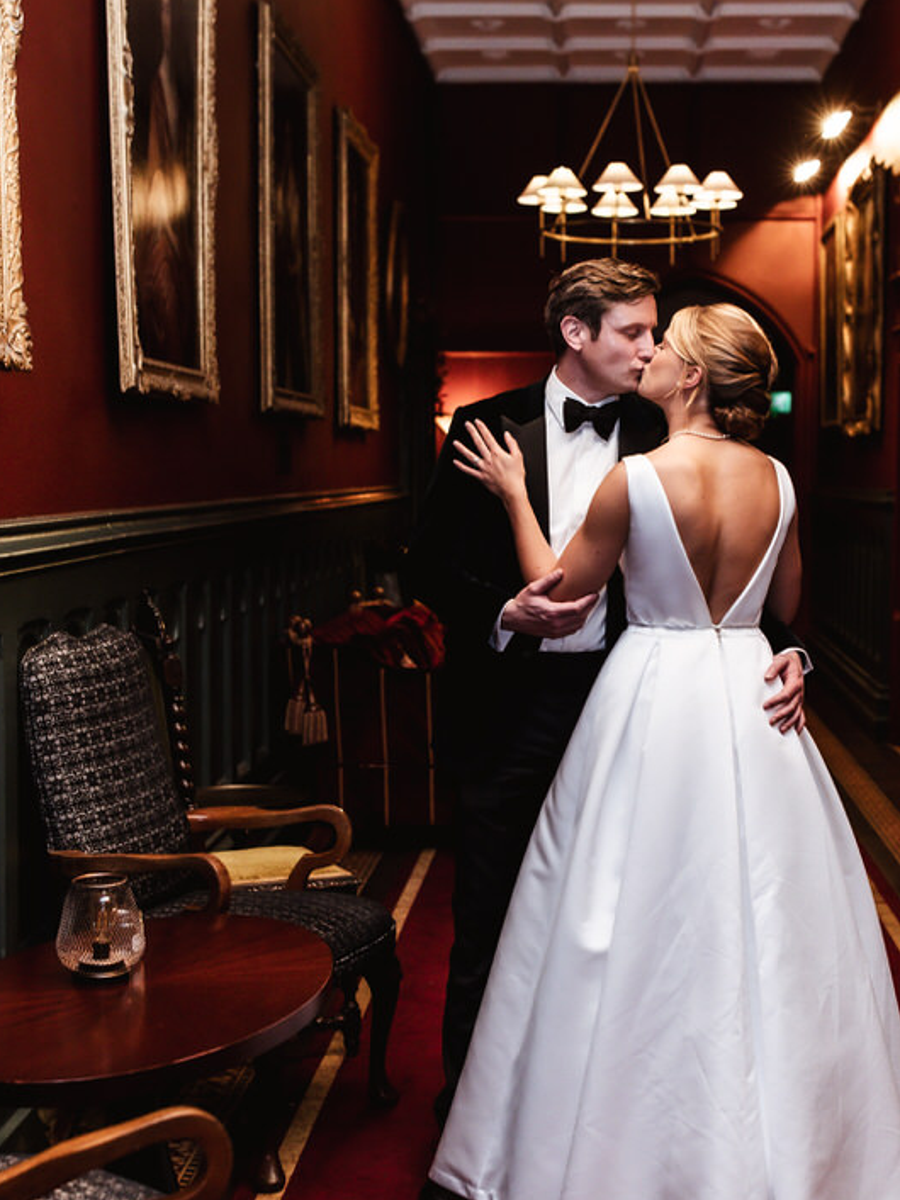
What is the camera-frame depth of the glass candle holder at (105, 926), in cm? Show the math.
Edges: (100, 872), (100, 980)
Real size across the line of sight ≈ 18.0 cm
Size in the image = 980 - 872 = 108 px
Focal length ≈ 1570 px
Depth = focal length × real size / size in the image = 1570 × 18.0 / 108 = 261.7 cm
